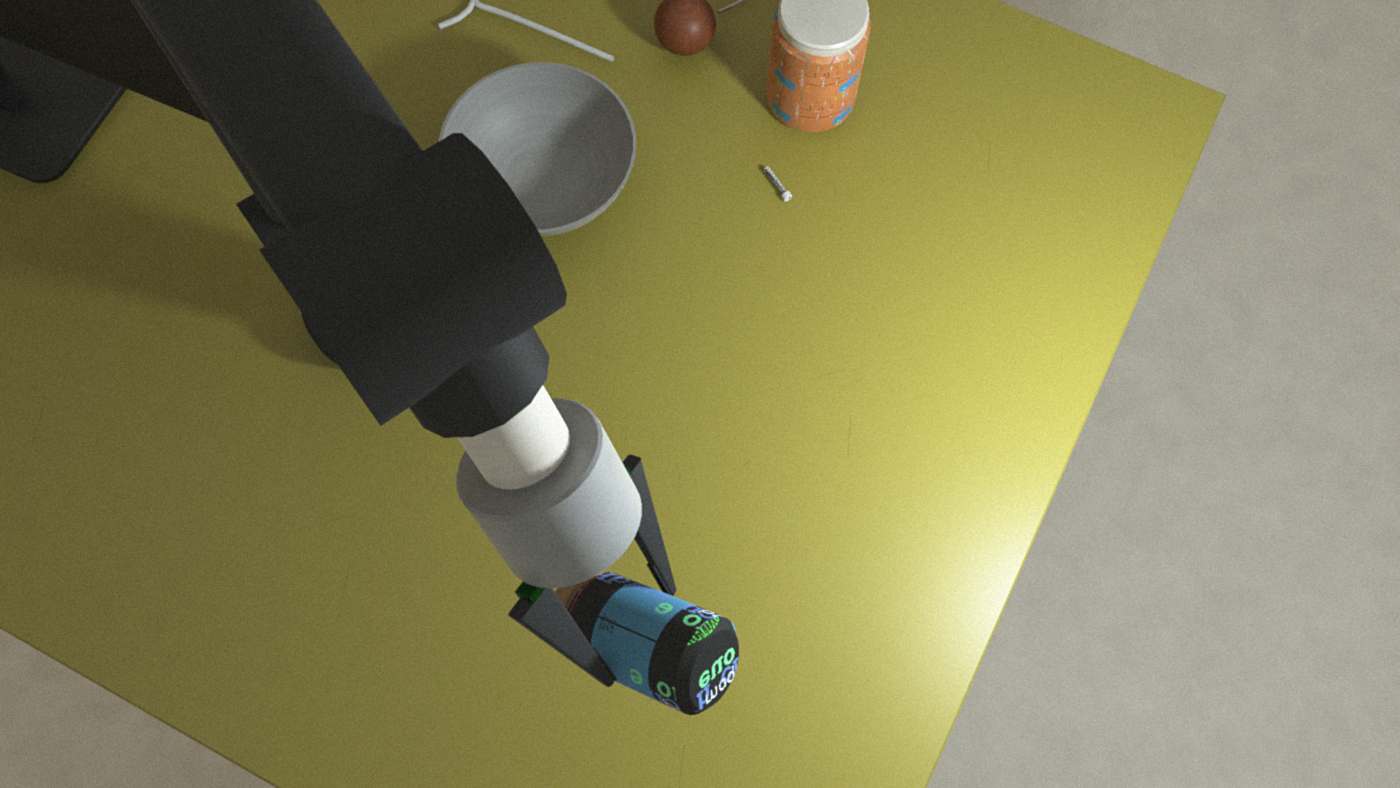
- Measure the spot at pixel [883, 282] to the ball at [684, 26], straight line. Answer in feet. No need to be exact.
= 1
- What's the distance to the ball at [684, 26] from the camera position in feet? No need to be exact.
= 4
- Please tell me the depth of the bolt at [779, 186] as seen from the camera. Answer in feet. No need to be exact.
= 4
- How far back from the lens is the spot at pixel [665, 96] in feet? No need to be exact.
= 4
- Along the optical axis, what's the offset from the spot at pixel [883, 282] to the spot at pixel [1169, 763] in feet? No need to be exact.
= 2
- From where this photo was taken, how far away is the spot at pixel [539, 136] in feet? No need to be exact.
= 4
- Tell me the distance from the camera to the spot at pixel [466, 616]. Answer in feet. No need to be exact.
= 4
